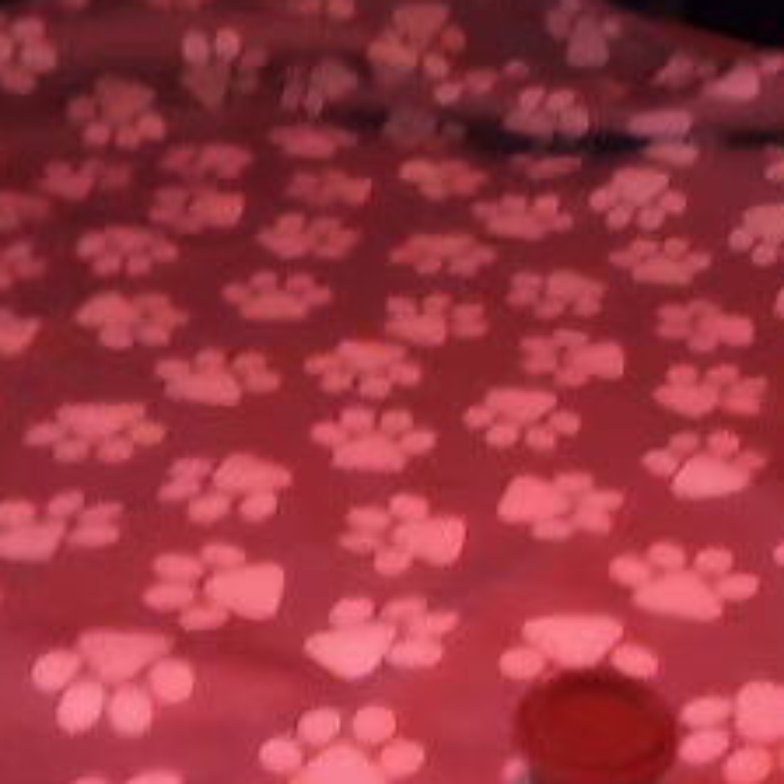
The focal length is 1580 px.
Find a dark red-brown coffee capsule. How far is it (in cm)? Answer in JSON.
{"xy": [596, 736], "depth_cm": 28.7}
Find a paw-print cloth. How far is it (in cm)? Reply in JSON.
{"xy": [43, 463], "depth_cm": 39.9}
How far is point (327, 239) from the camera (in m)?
0.516
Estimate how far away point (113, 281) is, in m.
0.480
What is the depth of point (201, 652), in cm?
34.2
